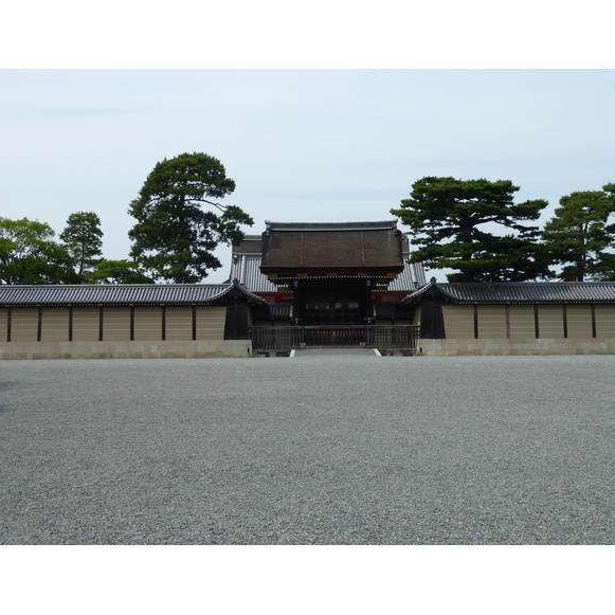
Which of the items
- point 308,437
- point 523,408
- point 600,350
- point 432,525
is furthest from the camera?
point 600,350

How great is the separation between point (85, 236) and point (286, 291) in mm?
17703

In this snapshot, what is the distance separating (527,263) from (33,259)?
91.4 ft

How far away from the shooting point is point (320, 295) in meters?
31.4

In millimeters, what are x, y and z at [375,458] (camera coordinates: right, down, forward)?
(709, 1583, 5838)

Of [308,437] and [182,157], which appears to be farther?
[182,157]

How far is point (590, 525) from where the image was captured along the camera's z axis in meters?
4.03

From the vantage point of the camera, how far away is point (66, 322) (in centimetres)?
2526

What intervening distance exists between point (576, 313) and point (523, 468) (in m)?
22.6

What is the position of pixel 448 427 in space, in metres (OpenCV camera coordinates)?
(1.89, 1.60, 7.48)

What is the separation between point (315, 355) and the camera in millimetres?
23501

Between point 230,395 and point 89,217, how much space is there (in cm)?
3650

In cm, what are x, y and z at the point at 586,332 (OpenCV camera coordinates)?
(1274, 116, 2539)

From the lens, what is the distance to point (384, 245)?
3229 cm

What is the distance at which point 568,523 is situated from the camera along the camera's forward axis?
4067 mm

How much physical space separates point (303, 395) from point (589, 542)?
7.08m

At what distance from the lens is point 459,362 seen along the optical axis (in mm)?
18119

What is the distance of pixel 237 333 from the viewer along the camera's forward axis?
25298 millimetres

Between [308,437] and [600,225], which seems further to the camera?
[600,225]

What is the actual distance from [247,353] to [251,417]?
16821mm

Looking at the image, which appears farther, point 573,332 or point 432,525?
point 573,332

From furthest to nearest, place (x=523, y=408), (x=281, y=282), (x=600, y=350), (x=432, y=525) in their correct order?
(x=281, y=282), (x=600, y=350), (x=523, y=408), (x=432, y=525)

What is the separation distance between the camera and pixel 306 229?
112 feet
